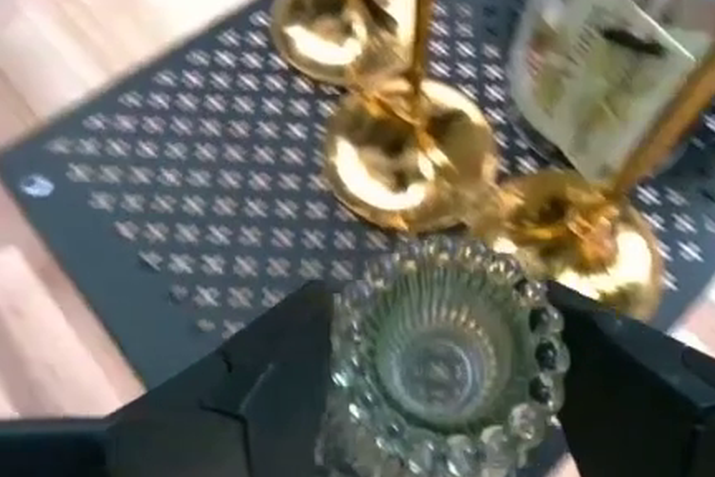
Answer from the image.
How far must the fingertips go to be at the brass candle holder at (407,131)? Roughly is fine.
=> about 4 in
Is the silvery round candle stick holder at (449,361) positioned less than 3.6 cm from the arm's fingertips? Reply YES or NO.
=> YES
